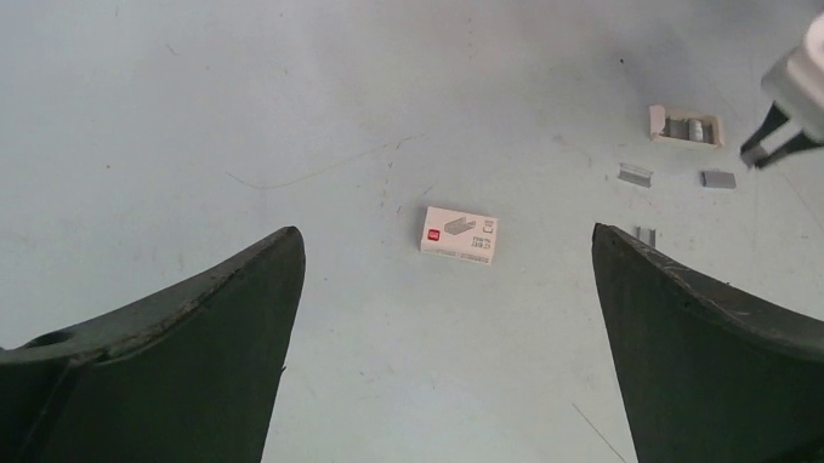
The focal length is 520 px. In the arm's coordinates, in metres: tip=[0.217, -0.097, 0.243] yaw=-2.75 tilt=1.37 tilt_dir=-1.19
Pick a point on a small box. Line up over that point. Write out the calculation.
Small box: pixel (459, 233)
Where the gripper would land: (430, 360)
Error right in the image ≈ 0.020 m
Error up in the image ≈ 0.088 m
Image right, in the arm's axes = (cos(yaw), sin(yaw)) = (cos(-2.75), sin(-2.75)) = (-0.924, -0.382)
Image up, in the arm's axes = (-sin(yaw), cos(yaw)) = (0.382, -0.924)
Move = error right × image right + error up × image up = 0.020 × (-0.924, -0.382) + 0.088 × (0.382, -0.924) = (0.015, -0.089) m
New position = tip + move = (0.217, -0.097) + (0.015, -0.089) = (0.232, -0.186) m
Distance to move = √(0.015² + (-0.089)²) = 0.090 m
Already lined up (within 0.02 m)? 0.090 ≥ 0.02, so no
